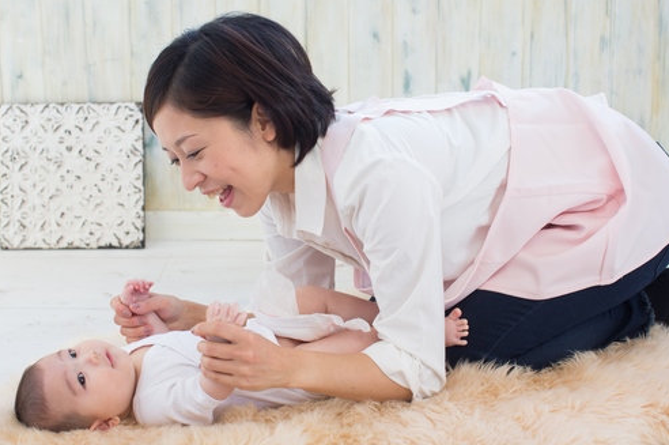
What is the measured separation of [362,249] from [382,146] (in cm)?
21

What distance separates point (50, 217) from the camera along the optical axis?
3.30 m

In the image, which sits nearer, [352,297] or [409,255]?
[409,255]

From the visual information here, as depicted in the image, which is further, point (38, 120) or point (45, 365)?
point (38, 120)

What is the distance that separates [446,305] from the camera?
5.67ft

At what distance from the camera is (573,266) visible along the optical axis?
170 cm

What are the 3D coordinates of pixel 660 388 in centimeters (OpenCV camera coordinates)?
(59, 30, 167)

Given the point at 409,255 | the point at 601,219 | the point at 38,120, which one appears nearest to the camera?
the point at 409,255

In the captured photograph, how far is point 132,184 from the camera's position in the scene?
3.30 m

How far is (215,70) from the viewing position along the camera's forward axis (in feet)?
4.80

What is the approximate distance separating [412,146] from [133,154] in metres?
1.93

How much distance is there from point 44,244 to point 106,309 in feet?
2.84

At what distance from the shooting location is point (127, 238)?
3301mm

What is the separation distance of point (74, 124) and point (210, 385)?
202 centimetres

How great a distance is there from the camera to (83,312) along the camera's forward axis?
8.27ft

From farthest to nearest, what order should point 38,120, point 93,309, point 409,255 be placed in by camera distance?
point 38,120
point 93,309
point 409,255

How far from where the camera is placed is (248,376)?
55.9 inches

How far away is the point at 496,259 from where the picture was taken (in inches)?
66.8

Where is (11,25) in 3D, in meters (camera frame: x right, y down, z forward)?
(-1.16, -0.71, 3.30)

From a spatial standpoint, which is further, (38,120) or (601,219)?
(38,120)

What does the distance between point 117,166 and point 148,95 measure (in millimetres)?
1829

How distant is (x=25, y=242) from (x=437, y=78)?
1.59 meters

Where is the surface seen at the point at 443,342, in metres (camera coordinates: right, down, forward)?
(0.18, 0.20, 1.54)
